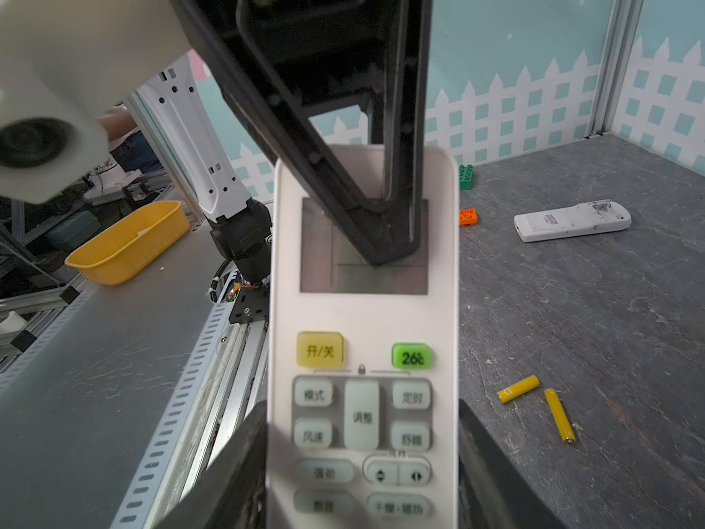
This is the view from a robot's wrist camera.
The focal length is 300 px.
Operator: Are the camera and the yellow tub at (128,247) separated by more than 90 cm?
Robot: No.
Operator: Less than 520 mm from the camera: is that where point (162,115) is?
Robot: Yes.
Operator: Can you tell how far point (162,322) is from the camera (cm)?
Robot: 53.1 cm.
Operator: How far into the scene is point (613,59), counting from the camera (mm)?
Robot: 590 mm.
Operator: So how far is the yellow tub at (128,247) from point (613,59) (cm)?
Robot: 108.9 cm.
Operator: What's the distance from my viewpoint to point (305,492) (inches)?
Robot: 2.5 in.
